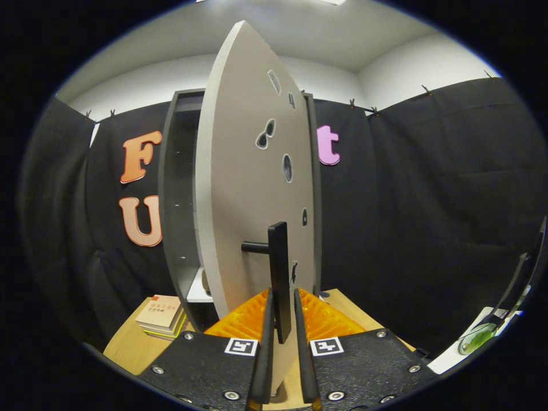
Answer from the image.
camera range to the point at (423, 193)	78.8 cm.
depth of the point at (374, 335)	5.6 cm.
the point at (161, 310) observed depth	52.2 cm.
less depth (the point at (399, 172) vs the point at (179, 128))	The point at (179, 128).
estimated 3D distance, the point at (210, 208) to the point at (249, 313)	8.5 cm.
Euclidean distance the point at (179, 128) to the point at (423, 193)	114.8 cm.
depth reading for the point at (249, 313)	10.1 cm.
distance from camera to the point at (210, 208)	12.1 cm.
